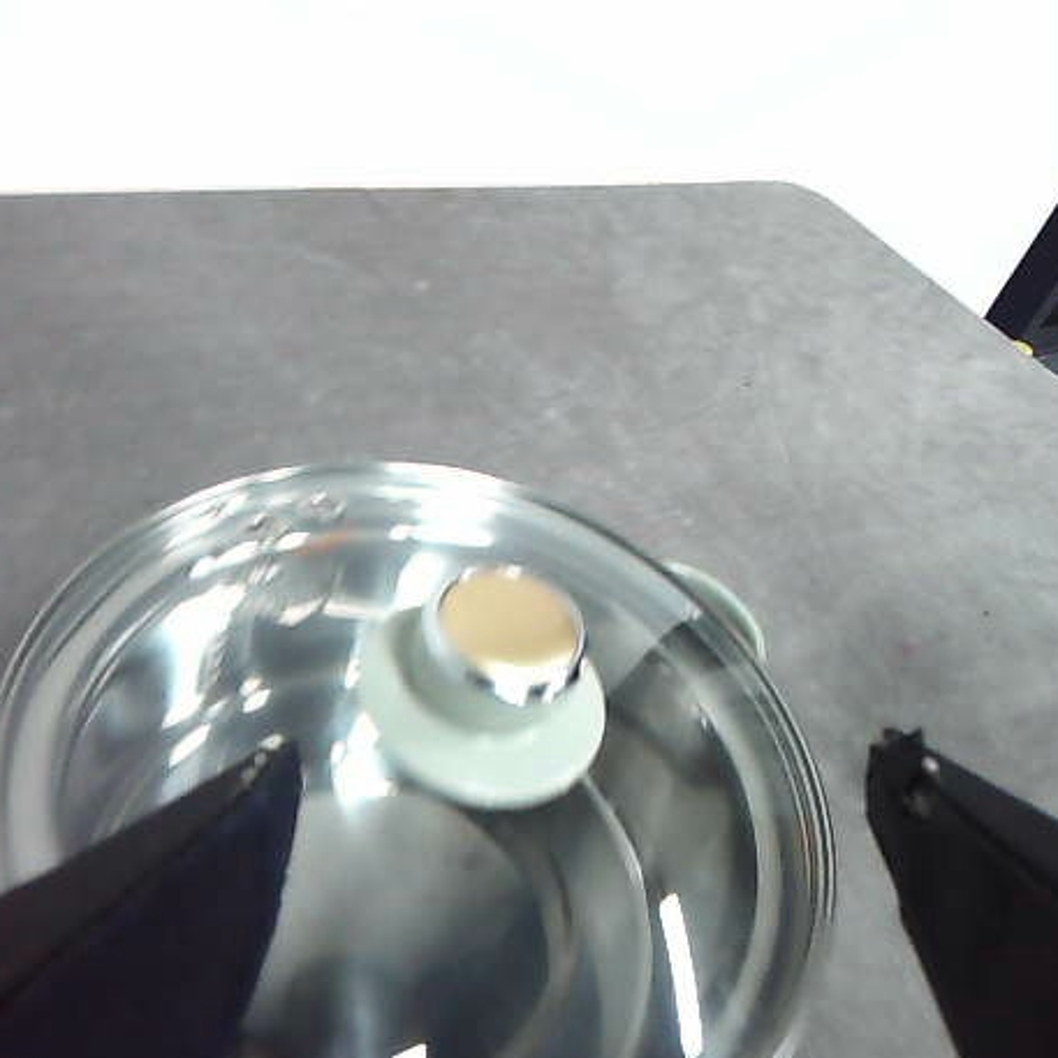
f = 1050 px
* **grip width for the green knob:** 0.057 metres.
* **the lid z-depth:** 0.267 metres.
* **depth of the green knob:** 0.263 metres.
